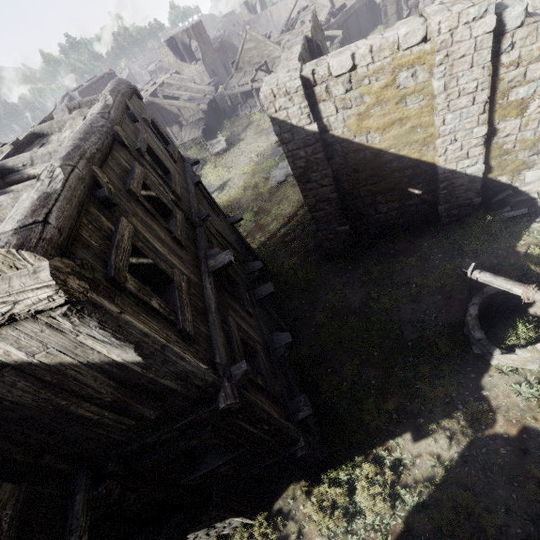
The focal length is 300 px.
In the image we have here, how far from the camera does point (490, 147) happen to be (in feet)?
30.8

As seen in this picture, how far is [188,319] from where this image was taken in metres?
4.36

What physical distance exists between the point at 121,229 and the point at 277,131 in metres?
7.34

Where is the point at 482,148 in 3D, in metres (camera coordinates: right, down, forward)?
(6.61, -3.76, 9.18)

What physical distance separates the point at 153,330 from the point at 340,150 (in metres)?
9.08

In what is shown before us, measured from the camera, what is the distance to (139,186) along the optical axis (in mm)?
5493

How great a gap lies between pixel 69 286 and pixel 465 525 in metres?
7.75

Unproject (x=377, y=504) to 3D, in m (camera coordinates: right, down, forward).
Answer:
(2.34, 5.11, 6.32)

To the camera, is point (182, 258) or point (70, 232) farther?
point (182, 258)

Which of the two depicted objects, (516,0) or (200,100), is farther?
(200,100)

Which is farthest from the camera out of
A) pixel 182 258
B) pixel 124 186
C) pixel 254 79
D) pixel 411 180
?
pixel 254 79

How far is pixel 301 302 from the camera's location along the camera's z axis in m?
13.0

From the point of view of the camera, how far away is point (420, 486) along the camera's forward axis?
20.4ft

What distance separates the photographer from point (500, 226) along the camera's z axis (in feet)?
30.4

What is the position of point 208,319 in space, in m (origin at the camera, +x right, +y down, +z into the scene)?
(-1.04, 0.86, 5.20)

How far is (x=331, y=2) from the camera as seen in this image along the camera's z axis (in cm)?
3637

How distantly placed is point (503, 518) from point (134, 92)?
13514 millimetres

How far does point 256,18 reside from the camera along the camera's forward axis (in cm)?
7394

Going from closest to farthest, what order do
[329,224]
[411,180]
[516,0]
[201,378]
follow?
[201,378] → [516,0] → [411,180] → [329,224]

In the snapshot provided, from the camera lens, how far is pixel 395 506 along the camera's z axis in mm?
6175

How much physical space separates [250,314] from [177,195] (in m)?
3.44

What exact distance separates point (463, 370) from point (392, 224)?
6.58 metres

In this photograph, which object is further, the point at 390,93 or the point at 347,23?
the point at 347,23
